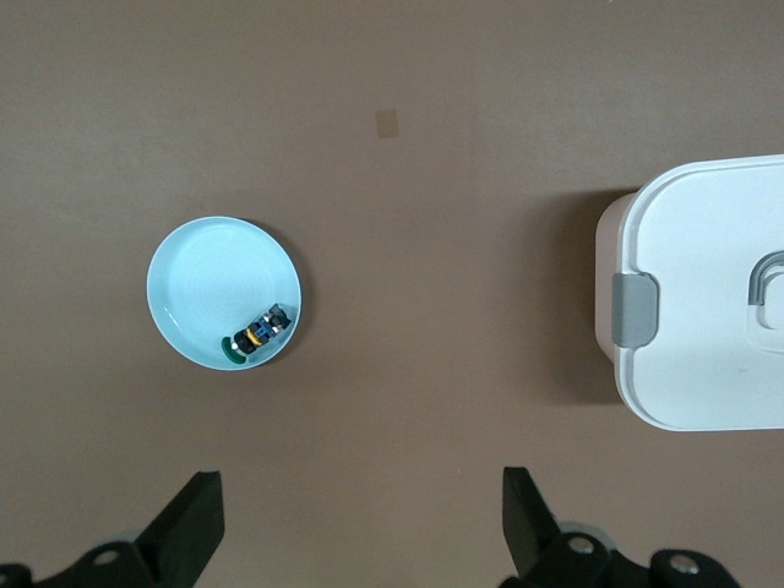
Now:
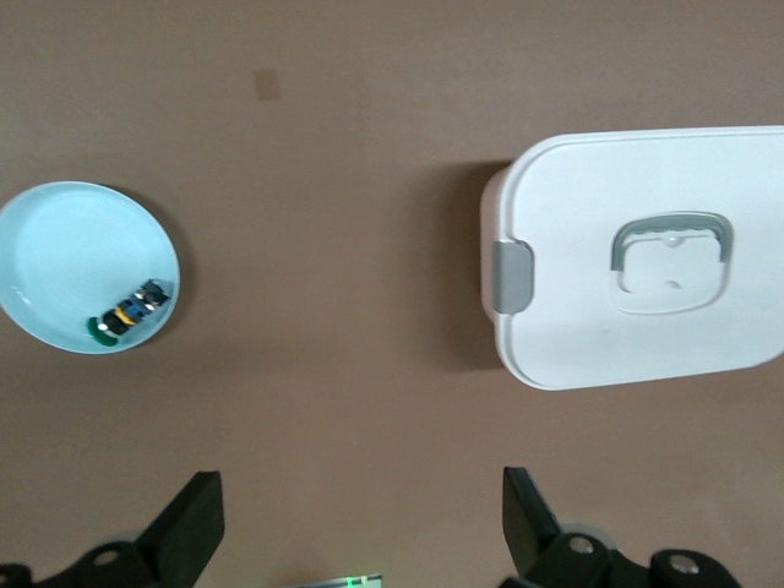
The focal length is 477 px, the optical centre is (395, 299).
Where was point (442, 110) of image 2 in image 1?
[557, 141]
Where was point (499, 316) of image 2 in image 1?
[619, 350]
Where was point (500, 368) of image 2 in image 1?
[616, 404]
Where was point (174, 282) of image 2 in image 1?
[296, 307]
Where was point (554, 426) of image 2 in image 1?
[675, 471]
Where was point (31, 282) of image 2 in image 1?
[178, 304]
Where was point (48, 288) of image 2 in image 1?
[191, 310]
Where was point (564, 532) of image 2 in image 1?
on the gripper
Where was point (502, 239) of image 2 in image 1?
[624, 271]
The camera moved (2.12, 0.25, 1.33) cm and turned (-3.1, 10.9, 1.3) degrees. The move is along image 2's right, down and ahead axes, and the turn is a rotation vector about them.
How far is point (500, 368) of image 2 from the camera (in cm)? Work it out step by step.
Match in image 1: (616, 404)
Lens distortion: small
Corrected for the turn = (616, 404) rotated by (3.1, -10.9, -1.3) degrees = (514, 368)
Shift in x = 514 - 500 = 14 px
Pixels from centre = 514 - 395 = 119 px
Depth = (focal length × move right - pixels from centre × move ahead) / shift = (477 × 2.12 - 119 × 1.33) / 14 = (1011.24 - 158.27) / 14 = 852.97 / 14 = 60.9 cm
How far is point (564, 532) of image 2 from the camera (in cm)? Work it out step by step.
Match in image 1: it moves with the camera, so can't triangulate
Estimated depth ≈ 11.5 cm
